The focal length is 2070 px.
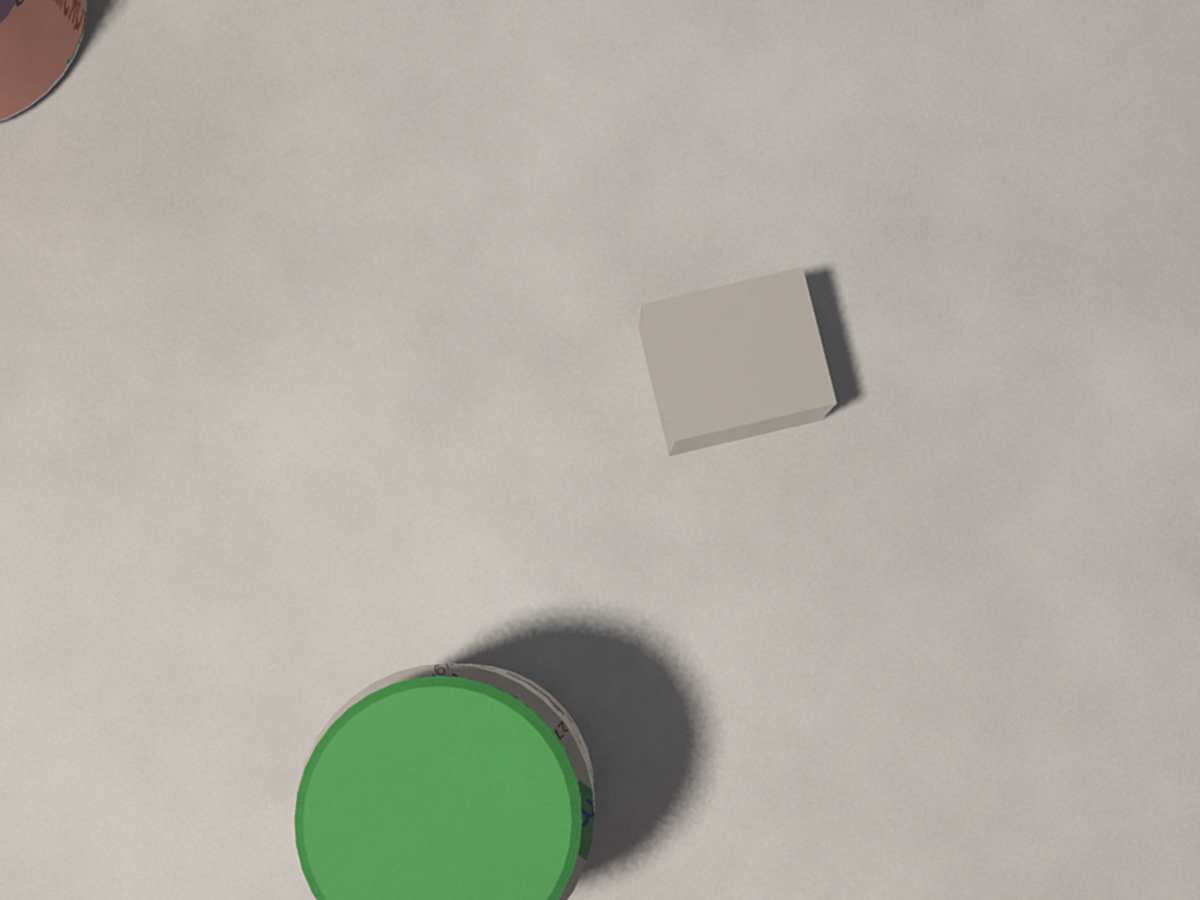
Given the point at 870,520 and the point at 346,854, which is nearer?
the point at 346,854

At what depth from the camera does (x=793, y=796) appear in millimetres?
506

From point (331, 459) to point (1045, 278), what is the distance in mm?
184

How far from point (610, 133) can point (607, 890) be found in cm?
18.8

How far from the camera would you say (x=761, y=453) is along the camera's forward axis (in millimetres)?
514

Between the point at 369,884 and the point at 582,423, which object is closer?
the point at 369,884

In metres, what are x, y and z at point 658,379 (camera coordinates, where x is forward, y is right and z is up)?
(0.486, 0.014, 0.017)

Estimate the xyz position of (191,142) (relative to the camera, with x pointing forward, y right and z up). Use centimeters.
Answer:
(52.2, -10.3, 7.8)

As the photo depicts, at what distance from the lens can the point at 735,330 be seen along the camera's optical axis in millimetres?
483

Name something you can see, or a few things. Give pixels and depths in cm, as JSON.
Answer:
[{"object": "block", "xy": [736, 361], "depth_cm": 48.2}]

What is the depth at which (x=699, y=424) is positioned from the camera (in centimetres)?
48.1

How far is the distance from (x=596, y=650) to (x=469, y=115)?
0.455ft

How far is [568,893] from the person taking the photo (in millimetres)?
416

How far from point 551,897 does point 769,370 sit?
14.3 cm

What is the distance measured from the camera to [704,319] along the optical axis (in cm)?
48.3

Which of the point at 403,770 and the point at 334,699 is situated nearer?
the point at 403,770

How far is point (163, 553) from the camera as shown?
51.1 centimetres

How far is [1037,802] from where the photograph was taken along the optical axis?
1.659ft
